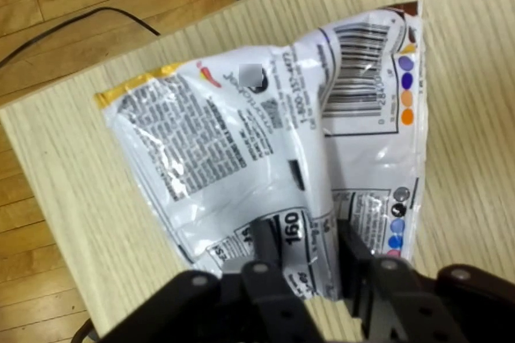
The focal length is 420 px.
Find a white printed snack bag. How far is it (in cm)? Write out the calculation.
Position in the image: (209, 139)
Endpoints: (256, 45), (320, 296)
Apparent size = √((320 − 256)² + (296 − 45)²) = 259 px
Real size ≈ 9.0 cm
Depth = focal length × real size ÷ apparent size = 420 × 9.0 ÷ 259 = 14.6 cm
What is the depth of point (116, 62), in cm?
19.0
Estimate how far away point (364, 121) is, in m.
0.15
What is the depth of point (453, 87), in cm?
17.9
